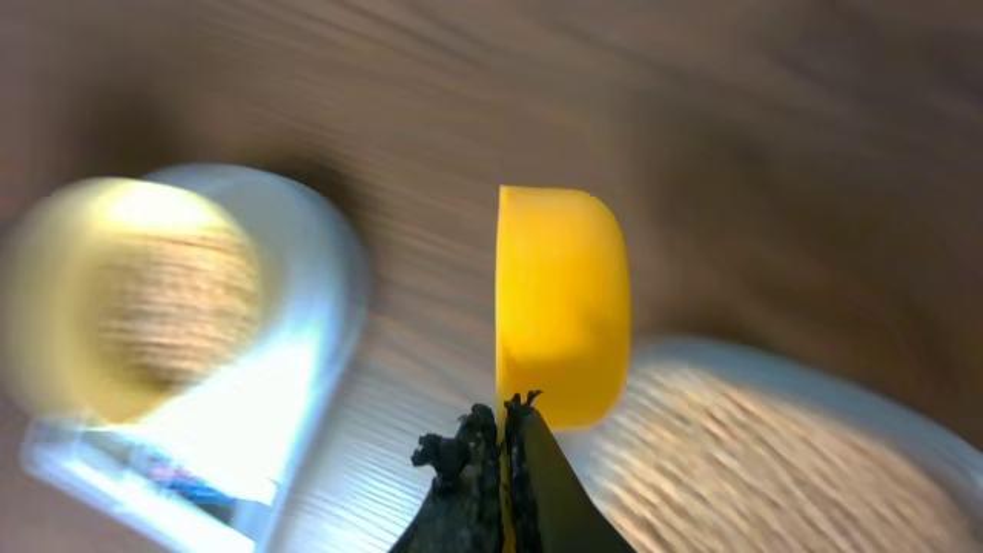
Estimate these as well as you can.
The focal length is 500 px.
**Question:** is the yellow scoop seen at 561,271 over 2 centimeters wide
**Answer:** Yes

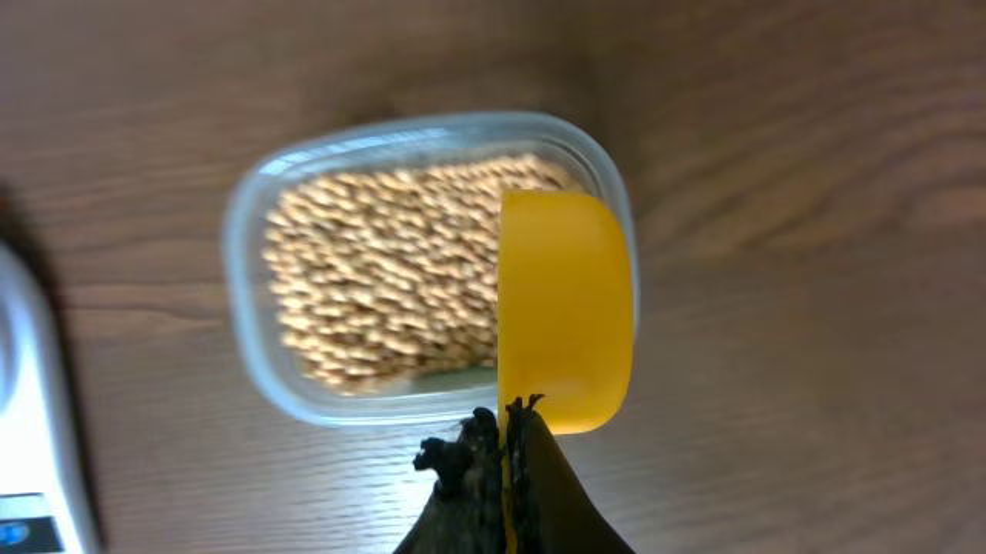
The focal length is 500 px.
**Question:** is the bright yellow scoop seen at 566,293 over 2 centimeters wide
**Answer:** Yes

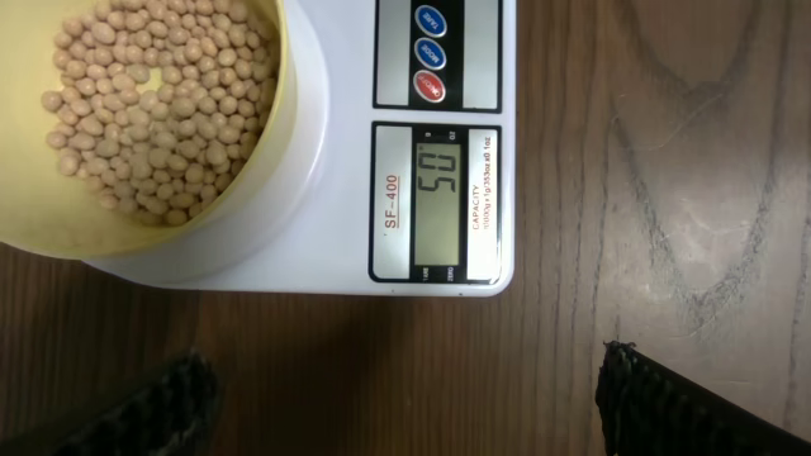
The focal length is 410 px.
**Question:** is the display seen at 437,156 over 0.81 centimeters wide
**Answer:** Yes

